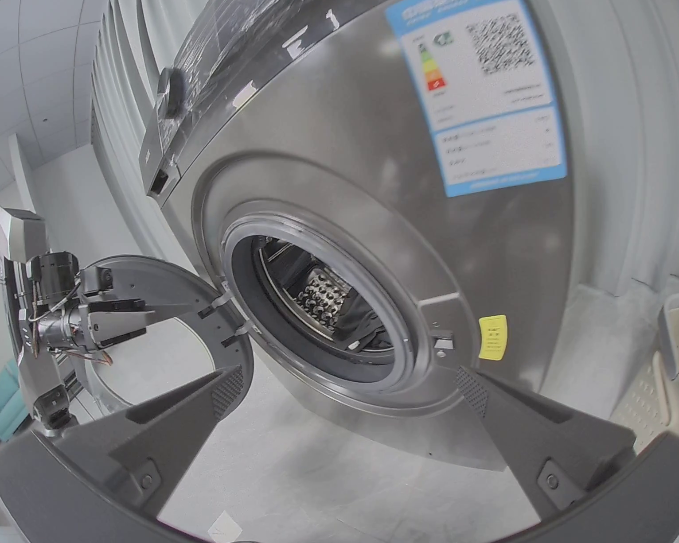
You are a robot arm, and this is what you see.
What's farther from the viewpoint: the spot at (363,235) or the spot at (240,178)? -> spot at (240,178)
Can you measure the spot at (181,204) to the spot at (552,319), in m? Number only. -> 0.473
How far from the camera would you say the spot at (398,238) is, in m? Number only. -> 0.162
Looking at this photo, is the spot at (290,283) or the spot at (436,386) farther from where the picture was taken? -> spot at (290,283)
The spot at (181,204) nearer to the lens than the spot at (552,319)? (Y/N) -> N
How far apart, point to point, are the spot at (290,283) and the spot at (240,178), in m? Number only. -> 0.350
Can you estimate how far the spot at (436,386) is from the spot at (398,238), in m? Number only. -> 0.199
